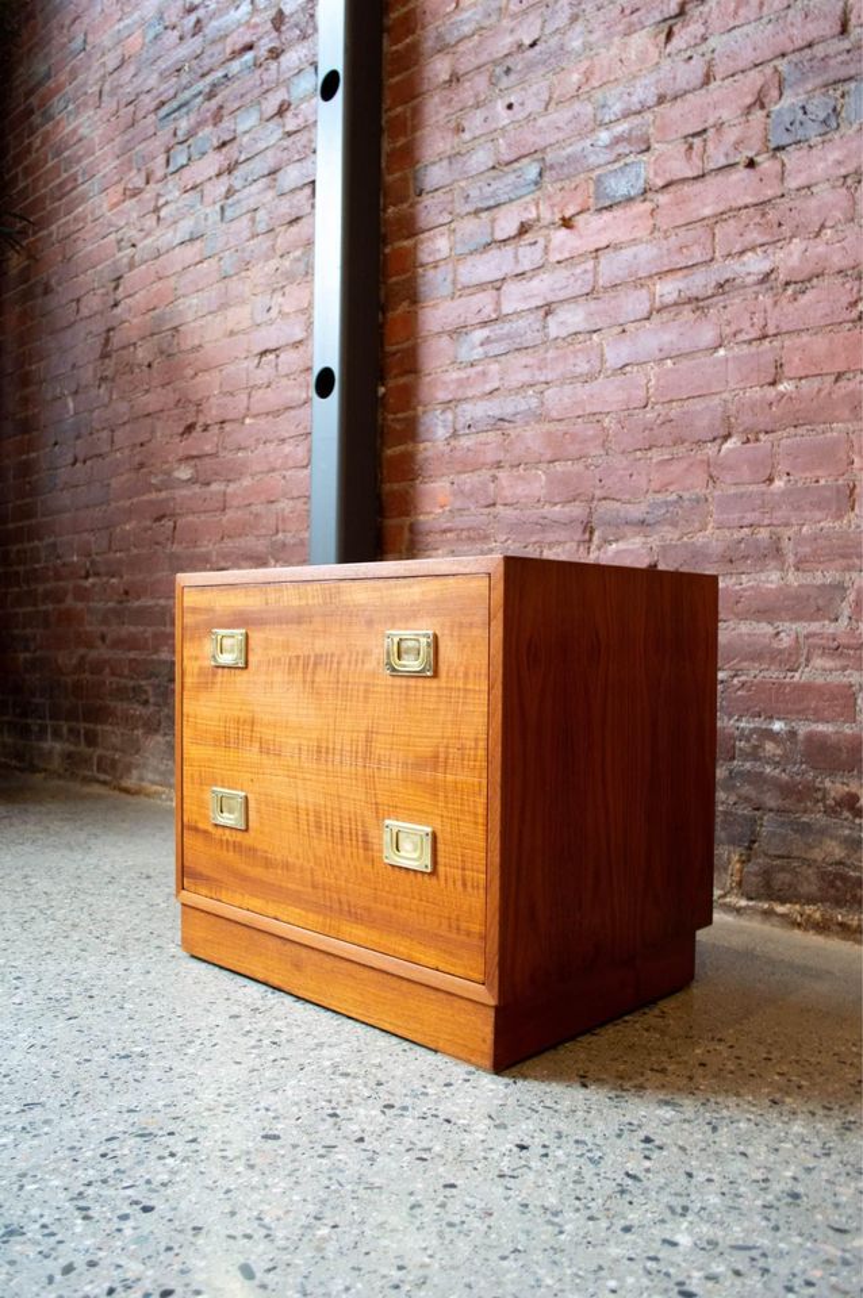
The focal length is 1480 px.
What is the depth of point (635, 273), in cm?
231.8
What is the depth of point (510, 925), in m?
1.608
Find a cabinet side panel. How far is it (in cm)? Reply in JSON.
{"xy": [602, 767], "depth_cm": 172.0}
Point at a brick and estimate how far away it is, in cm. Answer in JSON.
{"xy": [782, 506], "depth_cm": 213.4}
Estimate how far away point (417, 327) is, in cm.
269.9
